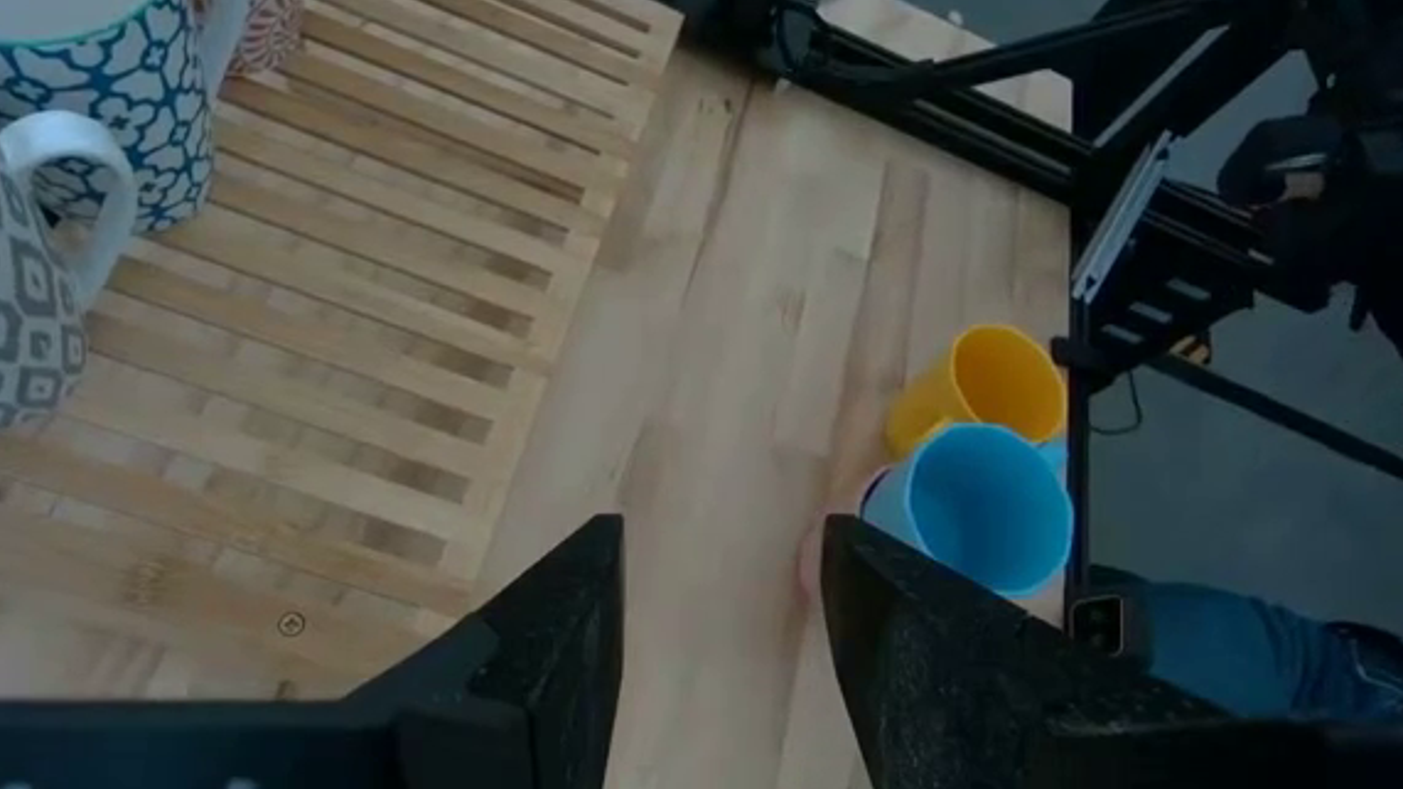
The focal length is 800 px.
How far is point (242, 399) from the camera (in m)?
0.309
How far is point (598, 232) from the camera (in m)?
0.390
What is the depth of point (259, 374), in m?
0.314
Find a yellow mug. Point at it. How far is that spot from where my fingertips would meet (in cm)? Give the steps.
Where the fingertips would meet: pixel (738, 560), depth ≈ 11.0 cm
Yellow mug: pixel (993, 384), depth ≈ 56.3 cm
Ahead = object depth - fingertip depth = 56.3 - 11.0 = 45.3 cm
Right of the fingertips ≈ 22.3 cm
Down from the fingertips ≈ -4.5 cm
Distance = √(ahead² + right² + down²) = √(45.3² + 22.3² + (-4.5)²) = 50.7 cm
